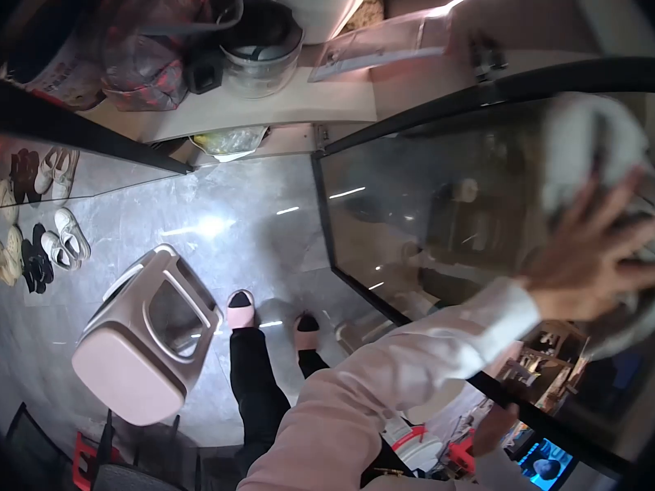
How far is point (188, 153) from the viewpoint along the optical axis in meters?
0.680

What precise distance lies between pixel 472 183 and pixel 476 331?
0.432 meters

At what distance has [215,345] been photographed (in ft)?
2.760

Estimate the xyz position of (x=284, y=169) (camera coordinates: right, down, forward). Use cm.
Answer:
(-14.5, -25.4, 80.7)

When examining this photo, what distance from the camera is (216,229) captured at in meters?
0.782

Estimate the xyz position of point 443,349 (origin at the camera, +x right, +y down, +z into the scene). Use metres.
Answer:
(0.104, 0.095, 0.195)

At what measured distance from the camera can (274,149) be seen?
727 millimetres

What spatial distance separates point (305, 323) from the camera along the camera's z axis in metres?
0.912

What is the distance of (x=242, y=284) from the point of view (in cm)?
84.2

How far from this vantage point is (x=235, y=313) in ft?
2.628

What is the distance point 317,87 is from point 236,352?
804 mm

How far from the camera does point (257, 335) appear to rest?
0.804 meters

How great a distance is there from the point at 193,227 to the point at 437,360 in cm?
79.2

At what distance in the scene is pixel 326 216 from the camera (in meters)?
0.876

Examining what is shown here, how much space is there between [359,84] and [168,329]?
0.967 meters

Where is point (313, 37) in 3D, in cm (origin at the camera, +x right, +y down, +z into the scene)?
(-2.3, -34.1, 30.9)

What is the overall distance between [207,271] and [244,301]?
16.7cm

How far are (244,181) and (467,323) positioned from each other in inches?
30.06
